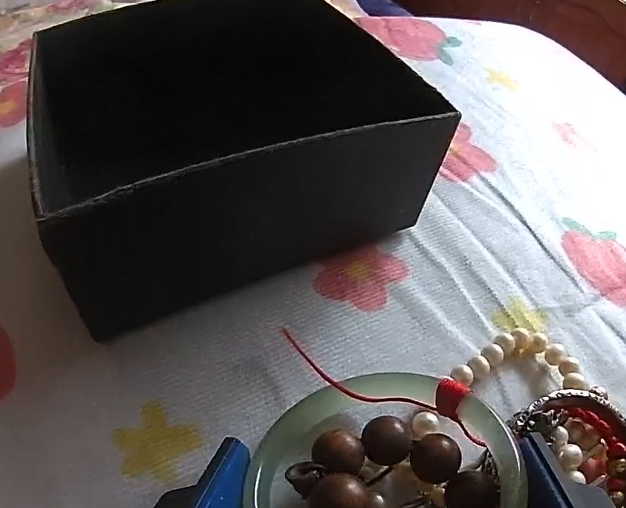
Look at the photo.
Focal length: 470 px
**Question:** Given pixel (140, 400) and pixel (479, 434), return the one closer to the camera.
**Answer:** pixel (479, 434)

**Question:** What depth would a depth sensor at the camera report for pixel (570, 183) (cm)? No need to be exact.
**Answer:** around 23 centimeters

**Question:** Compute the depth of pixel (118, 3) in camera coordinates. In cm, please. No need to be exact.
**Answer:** around 96 centimeters

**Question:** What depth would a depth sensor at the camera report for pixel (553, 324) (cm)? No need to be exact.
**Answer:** around 16 centimeters

